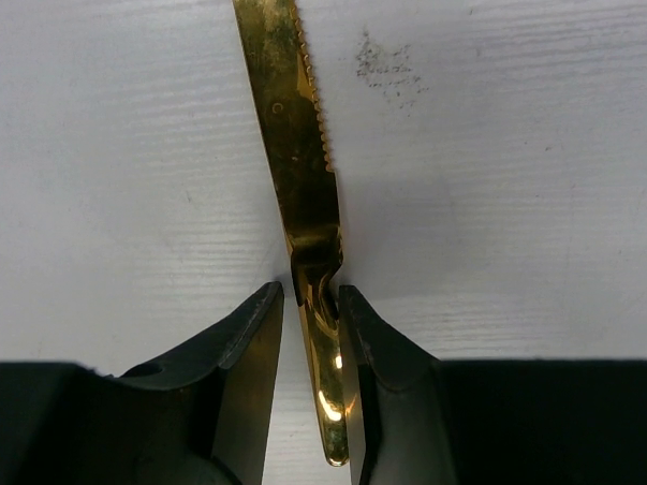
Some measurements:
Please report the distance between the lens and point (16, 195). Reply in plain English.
Point (16, 195) sits about 0.138 meters away.
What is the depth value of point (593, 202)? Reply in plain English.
That's 0.130 meters.
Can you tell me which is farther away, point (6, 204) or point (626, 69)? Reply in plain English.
Looks like point (6, 204).
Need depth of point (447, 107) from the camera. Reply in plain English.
Roughly 0.119 meters.
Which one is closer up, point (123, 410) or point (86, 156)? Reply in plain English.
point (123, 410)
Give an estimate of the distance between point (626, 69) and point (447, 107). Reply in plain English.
roughly 0.048 meters
